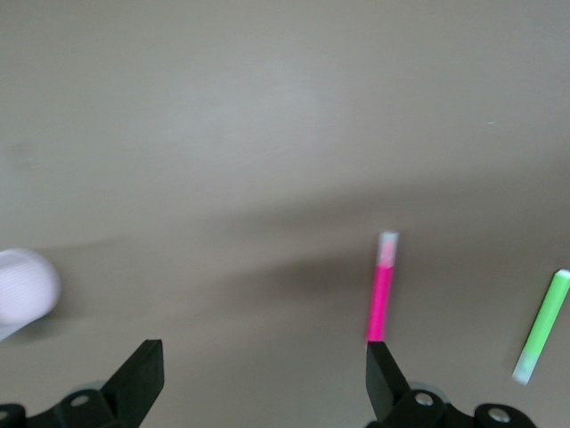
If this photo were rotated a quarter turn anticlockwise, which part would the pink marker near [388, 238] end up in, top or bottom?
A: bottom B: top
B
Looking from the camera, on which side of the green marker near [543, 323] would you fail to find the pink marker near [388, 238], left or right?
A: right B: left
A
